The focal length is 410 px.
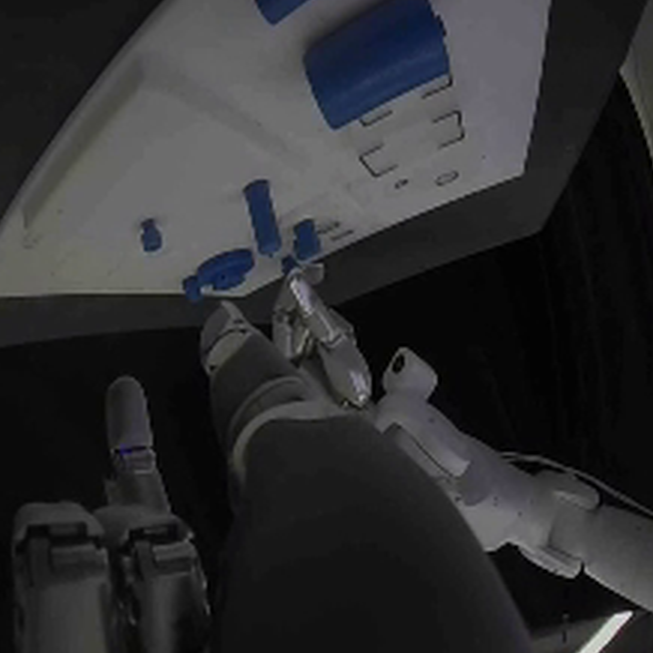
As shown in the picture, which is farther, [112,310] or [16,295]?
[112,310]

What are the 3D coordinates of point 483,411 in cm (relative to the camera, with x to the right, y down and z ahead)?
(49.8, 19.0, 123.5)

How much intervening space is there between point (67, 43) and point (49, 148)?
0.174 ft

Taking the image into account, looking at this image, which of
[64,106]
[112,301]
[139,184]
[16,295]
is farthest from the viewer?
[112,301]

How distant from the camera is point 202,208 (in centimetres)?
25.4

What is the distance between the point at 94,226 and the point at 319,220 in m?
0.206

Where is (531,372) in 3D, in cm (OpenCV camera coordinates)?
(66.5, 8.6, 125.1)

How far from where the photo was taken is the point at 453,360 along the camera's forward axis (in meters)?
1.248

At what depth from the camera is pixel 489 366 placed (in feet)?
4.107

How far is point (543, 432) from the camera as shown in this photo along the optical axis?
1248 mm

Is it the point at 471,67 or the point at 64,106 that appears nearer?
the point at 64,106

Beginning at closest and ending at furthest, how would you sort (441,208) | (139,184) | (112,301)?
(139,184) → (112,301) → (441,208)

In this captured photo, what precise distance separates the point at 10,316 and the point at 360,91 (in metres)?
0.330

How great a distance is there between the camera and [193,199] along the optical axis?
0.238m

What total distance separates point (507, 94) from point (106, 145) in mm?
244

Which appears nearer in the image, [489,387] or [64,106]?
[64,106]

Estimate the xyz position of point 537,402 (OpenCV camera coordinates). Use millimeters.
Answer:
(694, 160, 1249)

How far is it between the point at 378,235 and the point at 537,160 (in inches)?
7.95

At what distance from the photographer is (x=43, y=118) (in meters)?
0.153

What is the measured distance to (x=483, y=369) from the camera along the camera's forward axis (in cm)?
125.1

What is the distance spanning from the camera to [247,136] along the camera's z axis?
20.8cm

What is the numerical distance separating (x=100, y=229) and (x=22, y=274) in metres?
0.089

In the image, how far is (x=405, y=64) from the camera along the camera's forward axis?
6.42 inches
